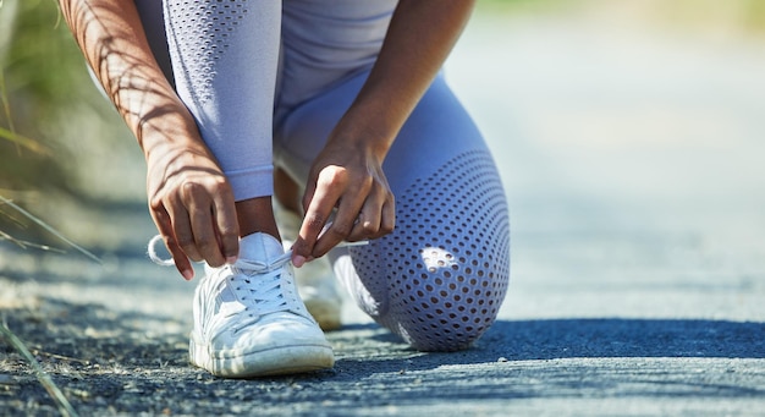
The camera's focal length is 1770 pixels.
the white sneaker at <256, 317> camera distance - 5.0 ft
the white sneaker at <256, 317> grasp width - 0.3 ft
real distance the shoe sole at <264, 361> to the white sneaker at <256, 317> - 0.2 ft
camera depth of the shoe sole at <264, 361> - 4.9 ft
